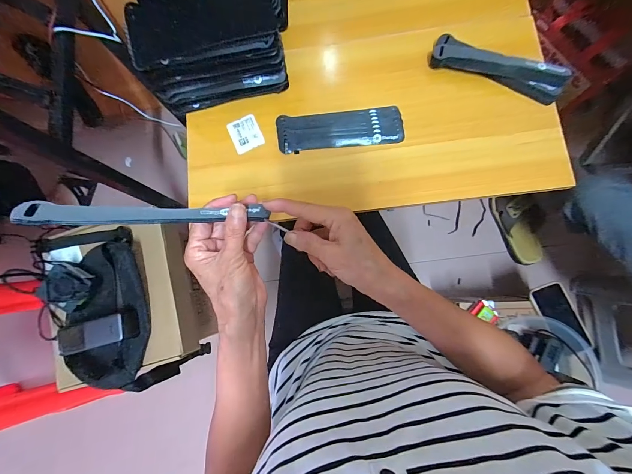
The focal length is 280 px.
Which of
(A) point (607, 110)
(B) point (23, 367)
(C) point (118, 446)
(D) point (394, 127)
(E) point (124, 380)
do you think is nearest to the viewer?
(D) point (394, 127)

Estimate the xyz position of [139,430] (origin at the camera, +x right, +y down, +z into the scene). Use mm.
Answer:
(-1026, 1124, 1653)

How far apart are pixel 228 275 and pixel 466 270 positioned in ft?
2.816

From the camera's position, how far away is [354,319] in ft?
1.538

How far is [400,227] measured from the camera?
928 mm

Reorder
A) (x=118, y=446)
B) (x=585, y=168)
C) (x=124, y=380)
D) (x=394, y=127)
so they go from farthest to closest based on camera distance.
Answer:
1. (x=118, y=446)
2. (x=585, y=168)
3. (x=124, y=380)
4. (x=394, y=127)

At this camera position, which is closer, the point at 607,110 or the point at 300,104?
the point at 300,104

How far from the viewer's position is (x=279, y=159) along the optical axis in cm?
46.8

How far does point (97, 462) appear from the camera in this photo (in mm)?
1657

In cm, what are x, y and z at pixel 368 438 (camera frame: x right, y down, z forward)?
(3.9, 15.0, 21.3)

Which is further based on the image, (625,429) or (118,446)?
(118,446)

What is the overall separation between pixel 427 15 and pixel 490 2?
0.334 feet

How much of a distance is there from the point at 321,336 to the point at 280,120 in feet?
1.165

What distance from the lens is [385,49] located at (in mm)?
481

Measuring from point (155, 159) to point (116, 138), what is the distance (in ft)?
0.470

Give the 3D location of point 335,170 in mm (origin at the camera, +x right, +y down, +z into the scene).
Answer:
(31, -104, 449)

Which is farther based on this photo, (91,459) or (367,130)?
(91,459)

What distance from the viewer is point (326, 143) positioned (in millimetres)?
462

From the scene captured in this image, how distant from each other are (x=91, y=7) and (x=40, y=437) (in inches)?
80.47

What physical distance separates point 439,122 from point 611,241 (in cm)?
45.1

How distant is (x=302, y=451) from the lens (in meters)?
0.219

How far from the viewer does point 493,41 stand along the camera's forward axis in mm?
492

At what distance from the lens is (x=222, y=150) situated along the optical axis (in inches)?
18.61
